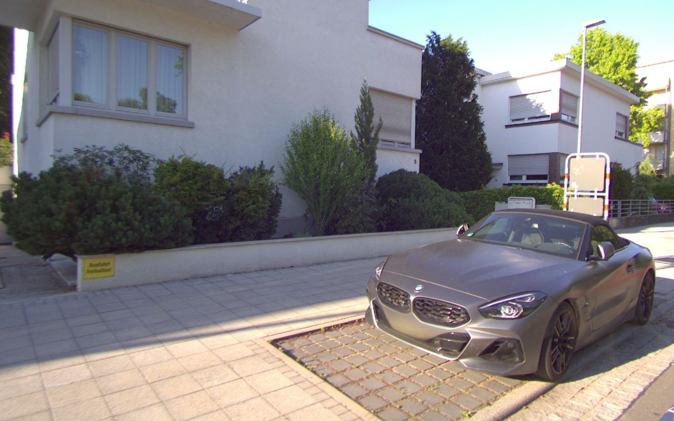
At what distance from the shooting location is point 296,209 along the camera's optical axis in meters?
10.9

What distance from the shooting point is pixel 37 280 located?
5.90 meters

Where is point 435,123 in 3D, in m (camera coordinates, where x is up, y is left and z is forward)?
(3.49, -4.15, 17.66)

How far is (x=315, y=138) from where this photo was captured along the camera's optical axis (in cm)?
944

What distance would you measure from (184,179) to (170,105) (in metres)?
2.96

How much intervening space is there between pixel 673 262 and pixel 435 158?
30.7 ft

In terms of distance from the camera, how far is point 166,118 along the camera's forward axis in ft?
28.3

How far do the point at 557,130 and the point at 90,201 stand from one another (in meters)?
21.2

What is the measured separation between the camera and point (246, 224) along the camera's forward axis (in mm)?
8245

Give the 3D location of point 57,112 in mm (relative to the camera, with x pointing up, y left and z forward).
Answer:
(1666, 4917, 7496)

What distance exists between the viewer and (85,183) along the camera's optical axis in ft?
18.1

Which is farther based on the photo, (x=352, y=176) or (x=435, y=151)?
(x=435, y=151)

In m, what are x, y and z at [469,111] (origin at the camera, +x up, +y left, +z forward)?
(4.37, -6.05, 19.26)

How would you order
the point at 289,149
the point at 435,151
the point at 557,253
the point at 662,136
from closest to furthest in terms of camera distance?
the point at 557,253 → the point at 289,149 → the point at 435,151 → the point at 662,136

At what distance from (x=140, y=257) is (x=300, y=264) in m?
2.54

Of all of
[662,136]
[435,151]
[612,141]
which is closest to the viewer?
[435,151]

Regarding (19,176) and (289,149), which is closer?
(19,176)

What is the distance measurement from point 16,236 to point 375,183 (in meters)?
7.26

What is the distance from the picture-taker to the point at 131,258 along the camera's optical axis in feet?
18.6

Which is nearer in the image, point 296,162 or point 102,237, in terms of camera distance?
point 102,237

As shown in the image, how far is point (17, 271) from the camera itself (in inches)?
256

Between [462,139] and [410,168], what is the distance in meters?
5.07

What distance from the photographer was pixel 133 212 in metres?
5.52
